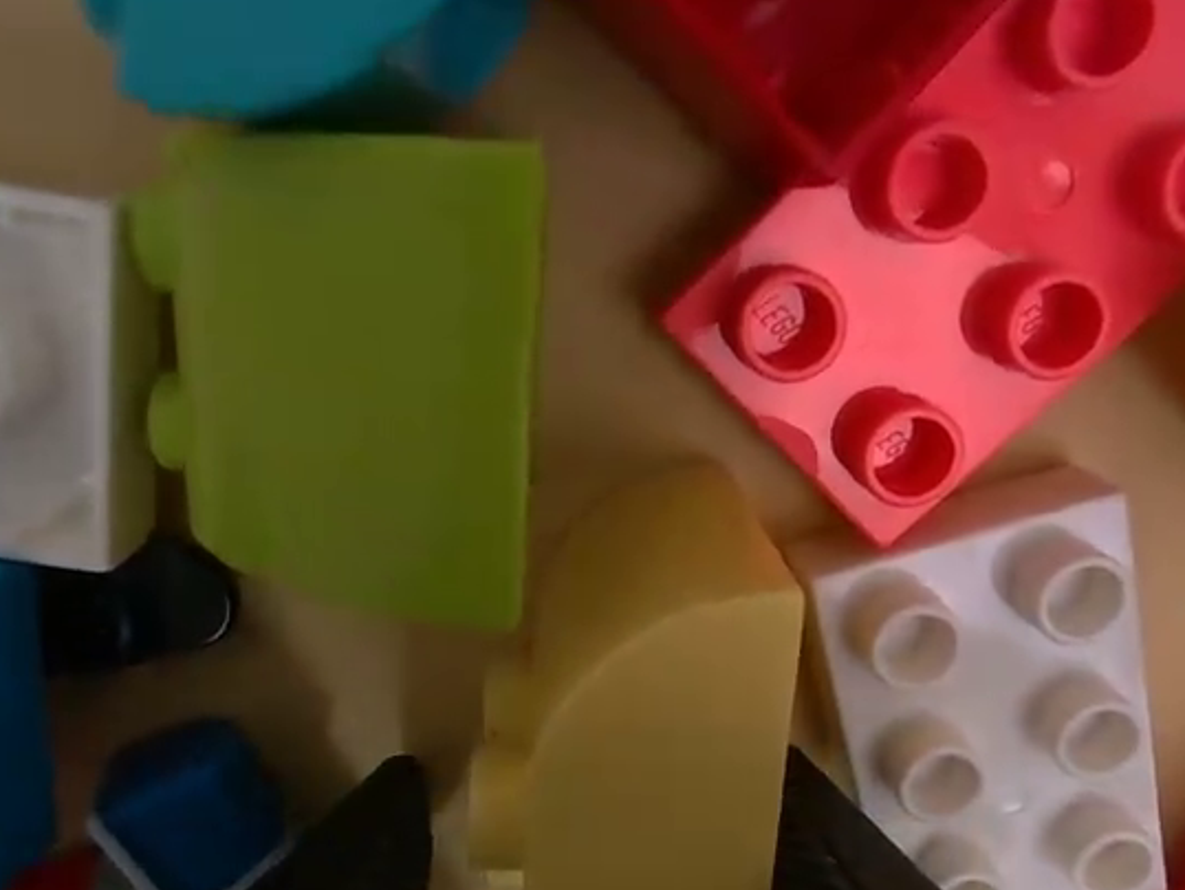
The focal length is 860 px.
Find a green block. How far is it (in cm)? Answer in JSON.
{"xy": [353, 278], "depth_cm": 5.6}
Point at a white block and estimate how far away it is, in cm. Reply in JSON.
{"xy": [979, 644], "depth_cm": 8.7}
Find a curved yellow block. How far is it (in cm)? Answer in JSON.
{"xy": [631, 763], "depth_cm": 6.4}
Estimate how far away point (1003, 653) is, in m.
0.087
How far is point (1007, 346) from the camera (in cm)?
7.4
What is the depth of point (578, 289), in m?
0.085
